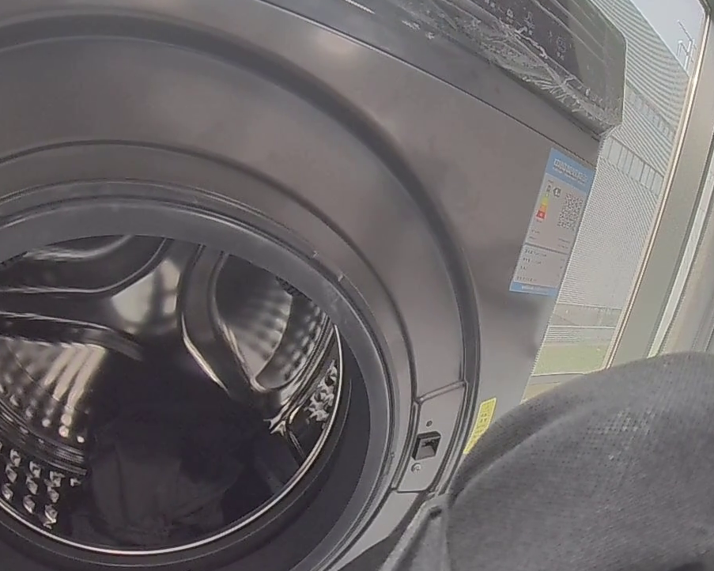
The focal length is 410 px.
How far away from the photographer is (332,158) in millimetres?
203

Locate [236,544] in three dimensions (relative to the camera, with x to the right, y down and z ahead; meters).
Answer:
(-0.114, 0.221, 0.326)

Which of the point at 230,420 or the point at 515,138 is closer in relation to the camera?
the point at 515,138

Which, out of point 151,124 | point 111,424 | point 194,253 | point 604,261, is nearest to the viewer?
point 151,124

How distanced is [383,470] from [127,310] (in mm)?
329

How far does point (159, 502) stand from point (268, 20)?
37.8 cm

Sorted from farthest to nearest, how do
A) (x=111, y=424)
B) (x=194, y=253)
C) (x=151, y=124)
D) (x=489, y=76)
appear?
1. (x=194, y=253)
2. (x=111, y=424)
3. (x=489, y=76)
4. (x=151, y=124)

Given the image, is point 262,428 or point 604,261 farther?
point 604,261

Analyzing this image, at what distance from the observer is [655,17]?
113.9cm

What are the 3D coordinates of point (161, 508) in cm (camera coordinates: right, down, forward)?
(-18.3, 19.4, 33.8)

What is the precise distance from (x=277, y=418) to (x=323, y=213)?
0.442 meters

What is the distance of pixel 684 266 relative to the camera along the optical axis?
156.4cm

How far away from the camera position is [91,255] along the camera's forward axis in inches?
16.16

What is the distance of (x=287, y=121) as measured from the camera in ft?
0.615

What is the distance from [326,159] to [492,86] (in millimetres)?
108

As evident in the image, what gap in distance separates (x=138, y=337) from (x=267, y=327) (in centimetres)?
16.6

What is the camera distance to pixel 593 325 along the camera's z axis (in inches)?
60.36

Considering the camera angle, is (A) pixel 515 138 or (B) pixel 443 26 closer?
(B) pixel 443 26

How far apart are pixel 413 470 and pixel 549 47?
1.069 ft

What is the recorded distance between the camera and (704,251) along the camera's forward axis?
1.498 m

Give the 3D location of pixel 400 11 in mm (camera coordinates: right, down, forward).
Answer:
(15, -134, 179)

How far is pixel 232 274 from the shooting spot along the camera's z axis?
50.5 centimetres

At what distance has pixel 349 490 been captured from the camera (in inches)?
11.66
